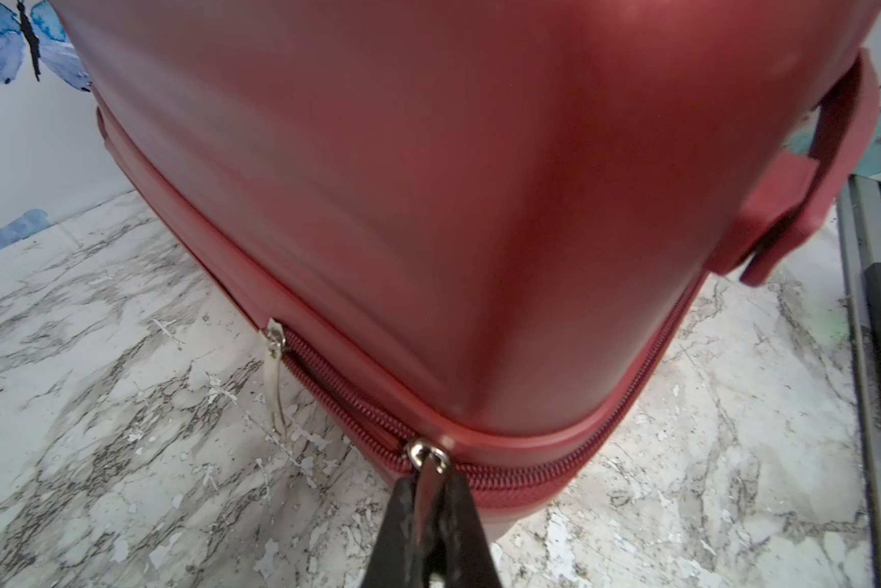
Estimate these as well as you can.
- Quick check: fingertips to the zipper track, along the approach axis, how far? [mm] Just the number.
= 43
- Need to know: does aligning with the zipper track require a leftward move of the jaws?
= Yes.
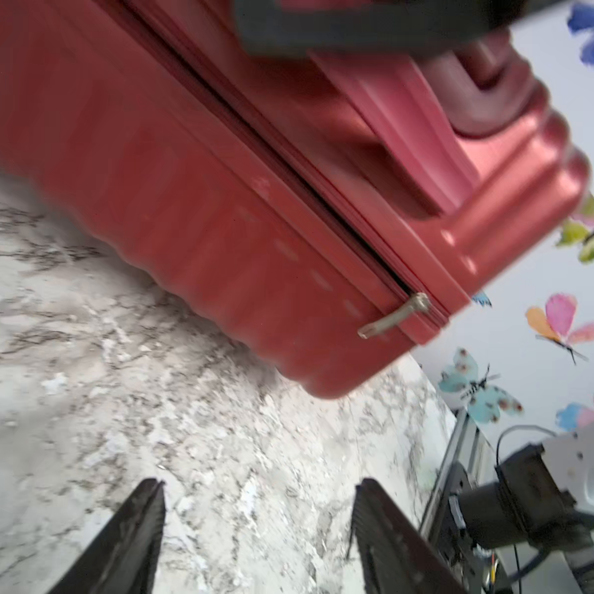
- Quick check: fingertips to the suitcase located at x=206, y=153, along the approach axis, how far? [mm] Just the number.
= 116
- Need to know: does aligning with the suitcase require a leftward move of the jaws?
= Yes.
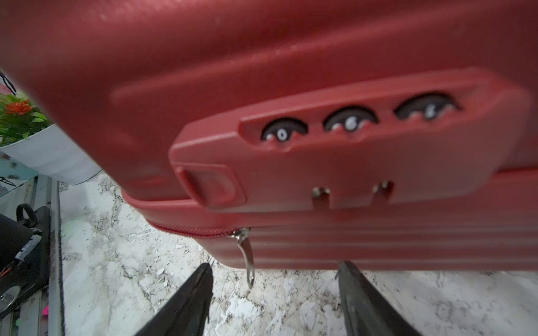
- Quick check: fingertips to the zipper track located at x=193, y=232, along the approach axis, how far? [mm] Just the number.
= 24
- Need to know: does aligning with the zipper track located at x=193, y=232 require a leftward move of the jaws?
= Yes.
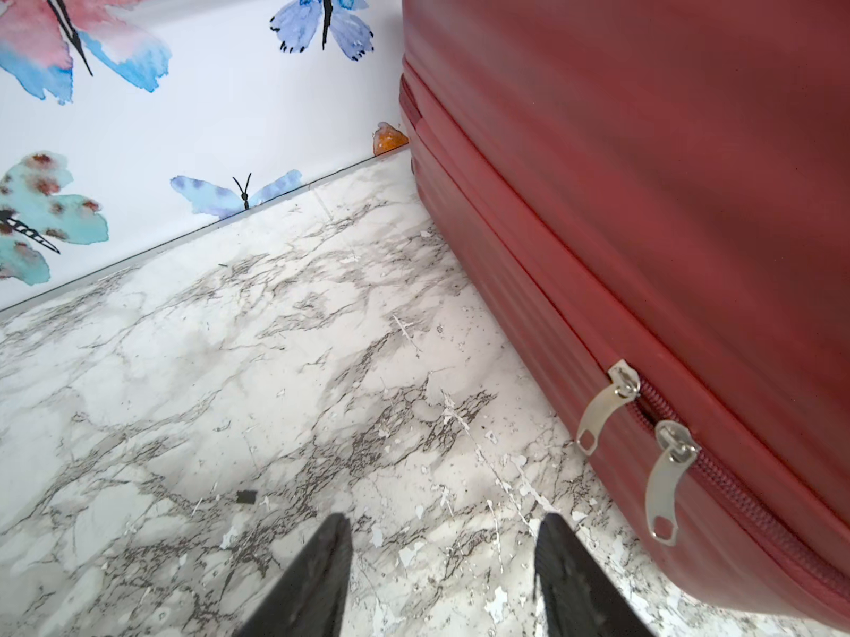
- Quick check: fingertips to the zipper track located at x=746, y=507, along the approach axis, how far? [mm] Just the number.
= 23
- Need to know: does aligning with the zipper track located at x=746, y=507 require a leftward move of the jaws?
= No.
